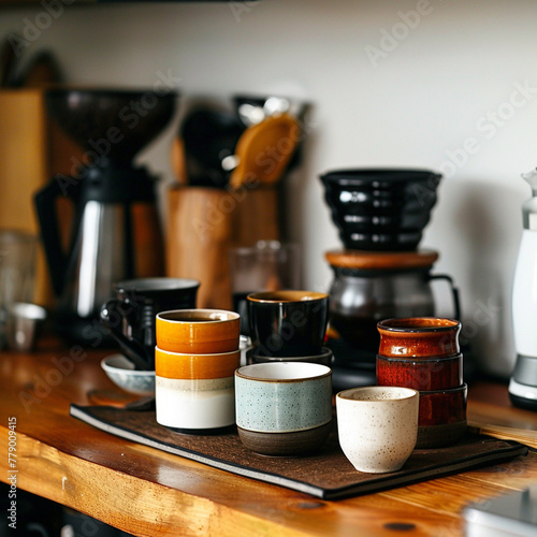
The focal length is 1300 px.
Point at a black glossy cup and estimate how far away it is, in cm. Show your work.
Position in the image: (144, 313)
Edges: (118, 343), (176, 278)
Size in the image = √((176 - 118)² + (343 - 278)²) = 87 px
Physical size ≈ 9.0 cm
Depth = focal length × physical size / size in the image = 1300 × 9.0 / 87 = 134.5 cm
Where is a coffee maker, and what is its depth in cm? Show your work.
Position in the image: (101, 203)
Edges: (82, 343), (116, 91)
Size in the image = √((116 - 82)² + (343 - 91)²) = 254 px
Physical size ≈ 33.2 cm
Depth = focal length × physical size / size in the image = 1300 × 33.2 / 254 = 169.9 cm
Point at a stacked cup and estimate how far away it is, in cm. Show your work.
Position in the image: (426, 373)
Edges: (406, 319), (452, 443)
Size in the image = √((452 - 406)² + (443 - 319)²) = 132 px
Physical size ≈ 12.1 cm
Depth = focal length × physical size / size in the image = 1300 × 12.1 / 132 = 119.2 cm
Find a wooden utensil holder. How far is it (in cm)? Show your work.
Position in the image: (216, 233)
Edges: (180, 277), (256, 186)
Size in the image = √((256 - 180)² + (277 - 186)²) = 119 px
Physical size ≈ 15.1 cm
Depth = focal length × physical size / size in the image = 1300 × 15.1 / 119 = 165.0 cm
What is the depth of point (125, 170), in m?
1.693
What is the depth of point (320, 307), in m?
1.276
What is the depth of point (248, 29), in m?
1.786
